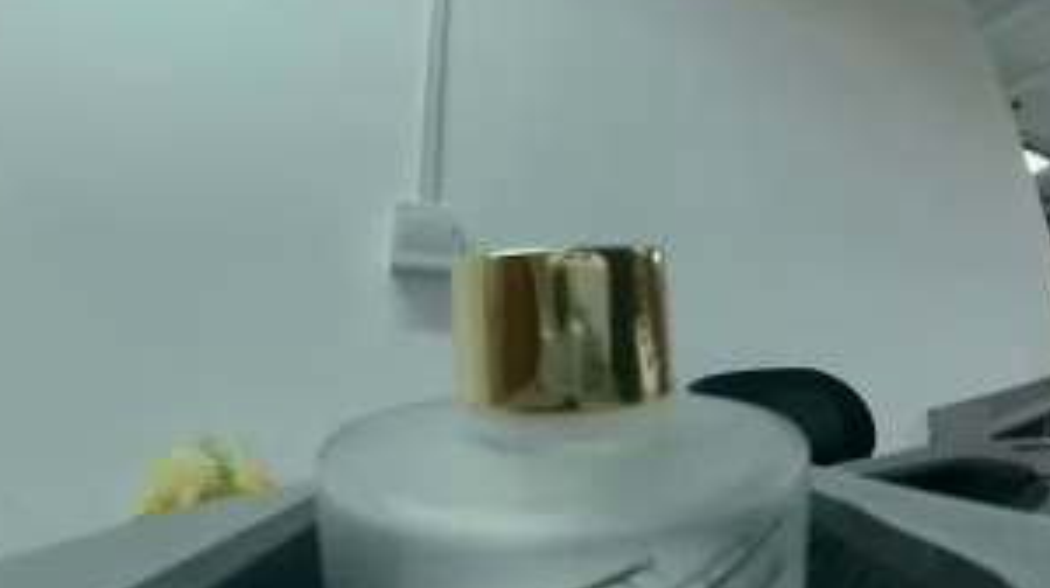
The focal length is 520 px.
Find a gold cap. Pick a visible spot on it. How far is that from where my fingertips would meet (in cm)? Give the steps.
Where the fingertips would meet: at (602, 469), depth ≈ 11.0 cm
Gold cap: at (558, 330), depth ≈ 7.0 cm
Ahead = object depth - fingertip depth = 7.0 - 11.0 = -4.0 cm
Right of the fingertips ≈ -0.9 cm
Down from the fingertips ≈ -3.9 cm
Total distance = √(ahead² + right² + down²) = √((-4.0)² + (-0.9)² + (-3.9)²) = 5.7 cm
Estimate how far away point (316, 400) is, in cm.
56.6
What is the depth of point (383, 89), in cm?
69.5
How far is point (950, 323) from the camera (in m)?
1.033
